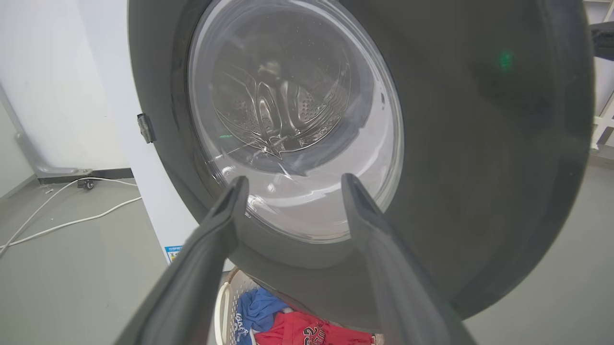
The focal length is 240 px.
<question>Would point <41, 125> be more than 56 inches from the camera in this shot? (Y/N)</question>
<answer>N</answer>
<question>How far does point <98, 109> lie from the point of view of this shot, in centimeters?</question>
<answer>89.0 centimeters</answer>
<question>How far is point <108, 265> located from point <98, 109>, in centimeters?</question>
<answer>60.5 centimeters</answer>
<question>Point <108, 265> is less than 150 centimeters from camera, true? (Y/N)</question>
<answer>Y</answer>
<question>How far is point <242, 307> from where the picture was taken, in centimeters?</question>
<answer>49.3 centimeters</answer>
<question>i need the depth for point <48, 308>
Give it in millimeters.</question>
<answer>545 millimeters</answer>
